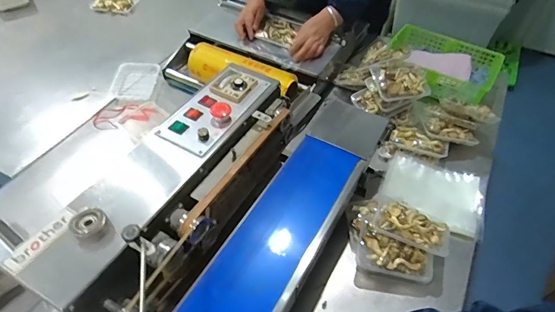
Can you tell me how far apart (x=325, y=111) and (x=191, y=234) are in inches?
17.81

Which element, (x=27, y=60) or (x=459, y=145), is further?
(x=27, y=60)

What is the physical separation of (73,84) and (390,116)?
0.99 metres

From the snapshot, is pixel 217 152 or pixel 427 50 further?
pixel 427 50

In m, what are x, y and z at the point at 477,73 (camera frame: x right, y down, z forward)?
(0.659, -0.273, 1.111)

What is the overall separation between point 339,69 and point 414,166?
18.76 inches

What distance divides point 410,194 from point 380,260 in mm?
237

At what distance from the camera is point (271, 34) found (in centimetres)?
113.9

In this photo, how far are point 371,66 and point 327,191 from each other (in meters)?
0.42

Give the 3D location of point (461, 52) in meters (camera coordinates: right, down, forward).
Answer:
(0.636, -0.357, 1.173)

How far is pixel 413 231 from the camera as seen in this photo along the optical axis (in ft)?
2.27

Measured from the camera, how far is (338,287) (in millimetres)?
729

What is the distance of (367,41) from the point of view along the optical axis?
133.2cm

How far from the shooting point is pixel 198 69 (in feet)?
3.51

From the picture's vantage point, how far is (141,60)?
125.6 cm

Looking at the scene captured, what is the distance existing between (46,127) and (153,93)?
311mm

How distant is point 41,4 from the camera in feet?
5.17

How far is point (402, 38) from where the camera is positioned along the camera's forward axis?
1211 mm

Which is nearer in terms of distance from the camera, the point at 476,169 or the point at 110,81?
the point at 476,169

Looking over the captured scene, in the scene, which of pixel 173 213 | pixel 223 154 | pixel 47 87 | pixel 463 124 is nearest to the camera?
pixel 173 213

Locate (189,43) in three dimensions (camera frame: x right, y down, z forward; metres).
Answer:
(-0.290, -0.377, 1.229)

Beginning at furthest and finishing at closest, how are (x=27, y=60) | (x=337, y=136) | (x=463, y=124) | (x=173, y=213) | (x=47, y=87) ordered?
(x=27, y=60) > (x=47, y=87) > (x=463, y=124) > (x=337, y=136) > (x=173, y=213)

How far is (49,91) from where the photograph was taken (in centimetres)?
116.3
